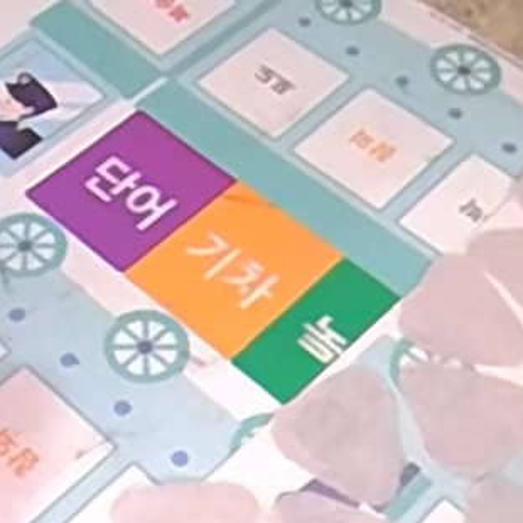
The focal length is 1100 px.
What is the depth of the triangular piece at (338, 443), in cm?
48.3
